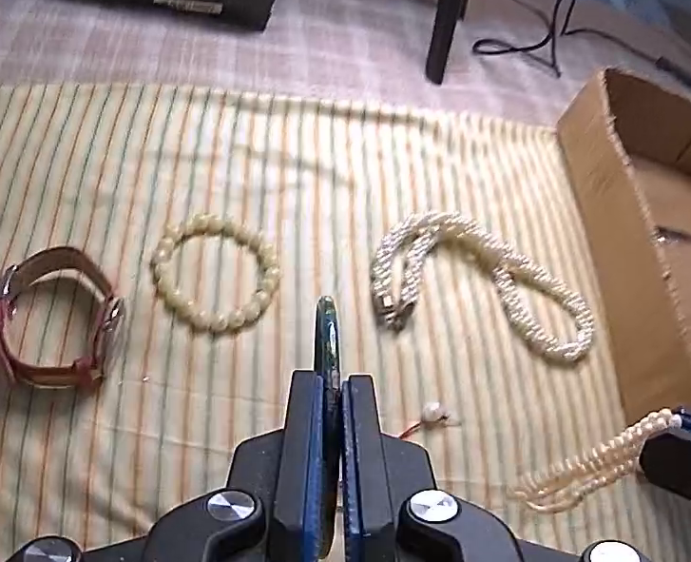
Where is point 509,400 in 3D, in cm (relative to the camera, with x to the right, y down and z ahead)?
(8.0, 5.9, 27.5)

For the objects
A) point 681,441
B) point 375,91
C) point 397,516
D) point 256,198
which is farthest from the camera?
point 375,91

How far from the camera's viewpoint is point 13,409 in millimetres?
205

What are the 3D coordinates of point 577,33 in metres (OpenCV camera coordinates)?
(0.239, -0.248, 0.528)

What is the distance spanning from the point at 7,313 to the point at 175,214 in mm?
98

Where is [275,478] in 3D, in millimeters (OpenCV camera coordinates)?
(-11, 32, 90)

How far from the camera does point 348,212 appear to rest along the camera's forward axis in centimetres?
30.8

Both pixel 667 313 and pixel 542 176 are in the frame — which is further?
pixel 542 176

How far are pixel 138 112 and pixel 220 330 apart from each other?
0.14 metres

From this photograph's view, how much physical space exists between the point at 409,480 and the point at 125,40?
1.122 feet

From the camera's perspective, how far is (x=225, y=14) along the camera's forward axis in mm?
366

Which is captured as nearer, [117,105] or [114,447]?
[114,447]

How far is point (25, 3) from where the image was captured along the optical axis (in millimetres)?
328

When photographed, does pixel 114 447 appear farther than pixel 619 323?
No

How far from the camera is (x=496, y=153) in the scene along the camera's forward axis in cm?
37.1

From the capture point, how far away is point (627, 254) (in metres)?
0.30

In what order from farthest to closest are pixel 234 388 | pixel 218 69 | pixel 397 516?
pixel 218 69
pixel 234 388
pixel 397 516

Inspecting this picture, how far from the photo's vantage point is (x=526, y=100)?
42.6cm

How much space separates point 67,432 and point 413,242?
19.4 cm

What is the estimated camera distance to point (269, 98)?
0.33m

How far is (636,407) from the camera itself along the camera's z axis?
278 mm

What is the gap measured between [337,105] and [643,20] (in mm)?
574

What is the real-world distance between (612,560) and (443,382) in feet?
0.66
